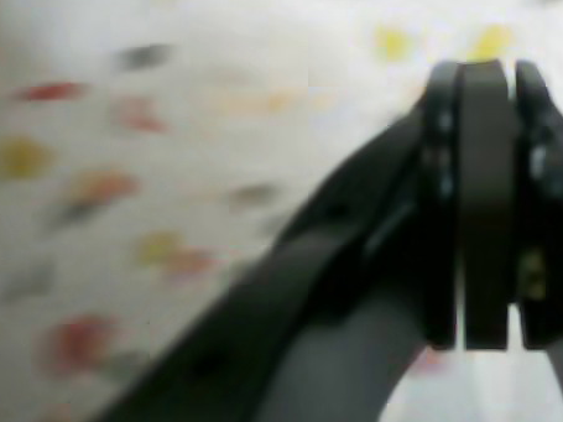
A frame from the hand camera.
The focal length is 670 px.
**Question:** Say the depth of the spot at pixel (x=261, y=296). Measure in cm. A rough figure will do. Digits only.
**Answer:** 8

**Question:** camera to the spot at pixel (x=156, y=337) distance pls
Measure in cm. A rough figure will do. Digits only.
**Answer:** 19

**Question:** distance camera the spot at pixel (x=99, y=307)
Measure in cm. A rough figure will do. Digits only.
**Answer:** 19

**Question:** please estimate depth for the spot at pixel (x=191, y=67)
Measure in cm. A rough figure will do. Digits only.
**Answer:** 18

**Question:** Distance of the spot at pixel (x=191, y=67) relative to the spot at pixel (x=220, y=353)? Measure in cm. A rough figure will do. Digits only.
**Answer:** 13

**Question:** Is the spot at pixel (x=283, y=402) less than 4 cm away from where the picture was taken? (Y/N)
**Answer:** N

